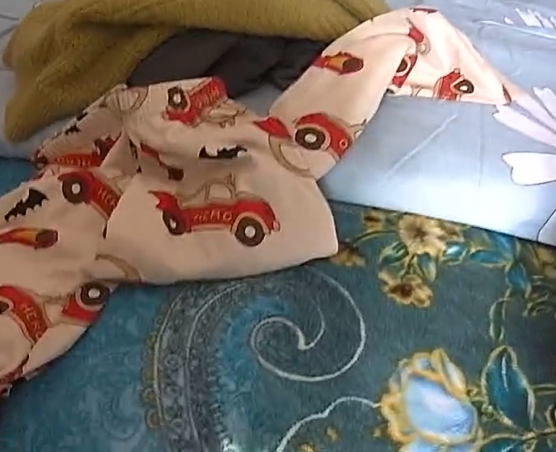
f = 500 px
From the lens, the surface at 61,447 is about 27.8 cm away.
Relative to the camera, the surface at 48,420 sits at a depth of 29.2 cm.
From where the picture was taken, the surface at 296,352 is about 32.4 cm away.
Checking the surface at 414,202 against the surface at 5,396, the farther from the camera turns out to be the surface at 414,202.
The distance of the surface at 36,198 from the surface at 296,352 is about 25.2 cm.
